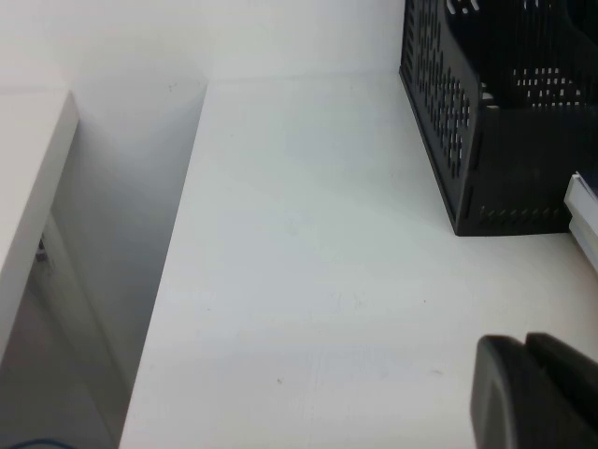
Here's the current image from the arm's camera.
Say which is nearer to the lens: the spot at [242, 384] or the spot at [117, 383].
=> Pretty sure it's the spot at [242, 384].
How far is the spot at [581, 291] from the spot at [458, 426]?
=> 132 millimetres or so.
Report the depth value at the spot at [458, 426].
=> Somewhere near 286 millimetres.
